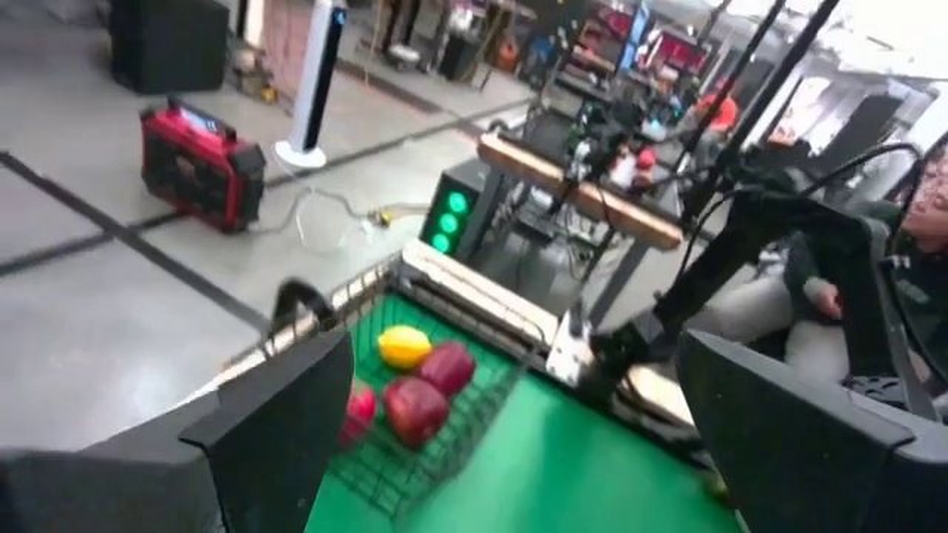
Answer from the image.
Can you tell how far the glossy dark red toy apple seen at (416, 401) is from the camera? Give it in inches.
20.8 in or so.
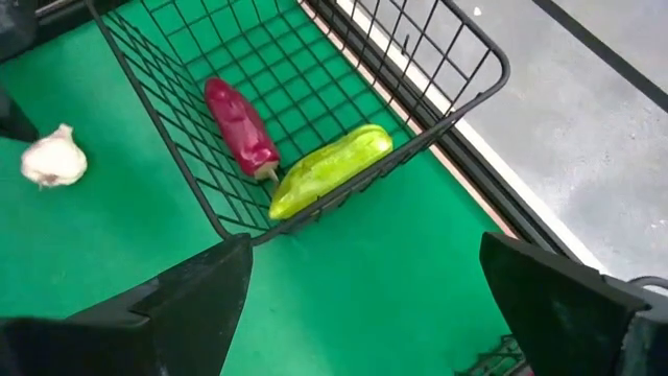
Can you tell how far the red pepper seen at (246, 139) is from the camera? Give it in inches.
12.5 in or so.
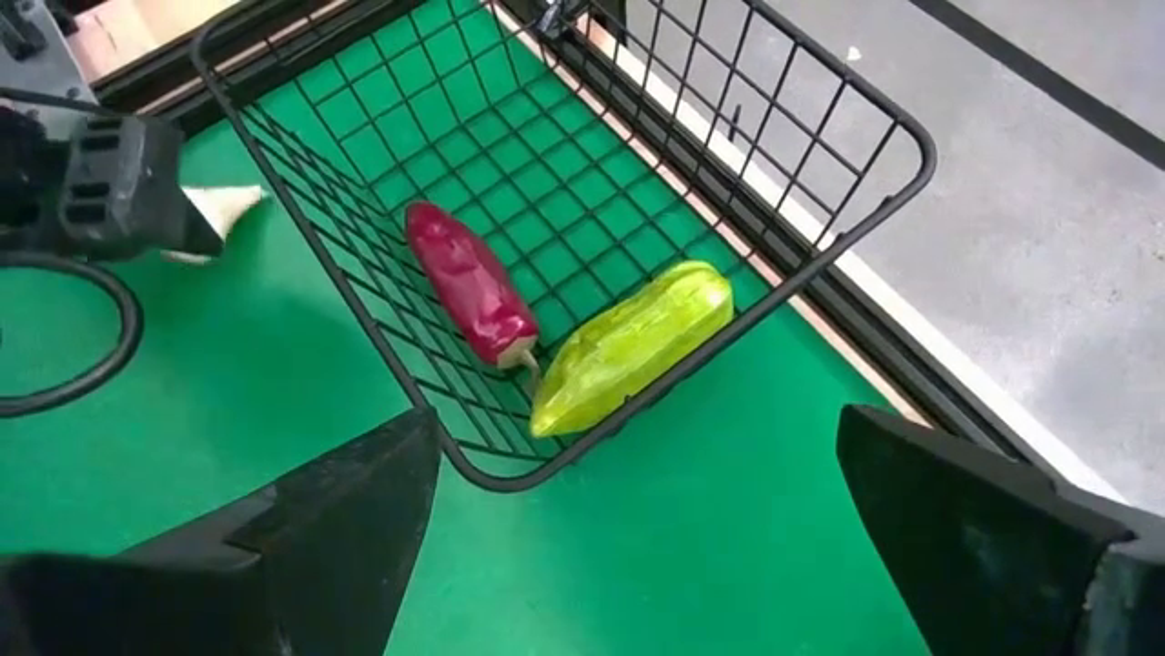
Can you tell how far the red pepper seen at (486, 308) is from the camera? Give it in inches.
12.7 in or so.
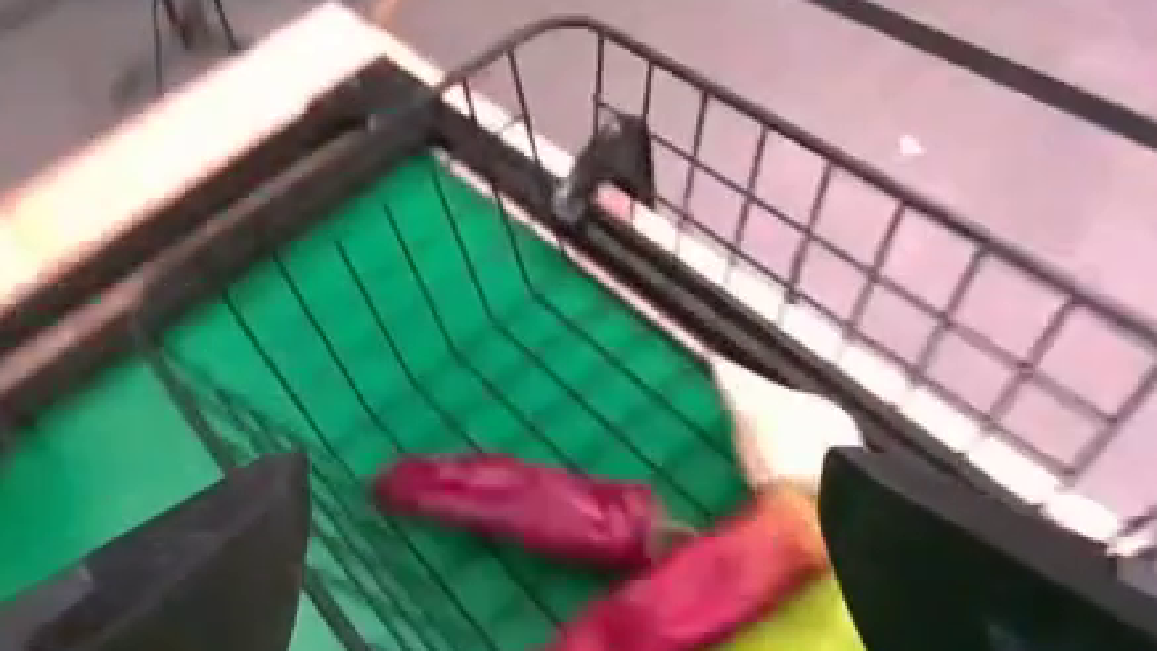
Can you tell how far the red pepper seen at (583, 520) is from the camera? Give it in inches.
13.4 in or so.
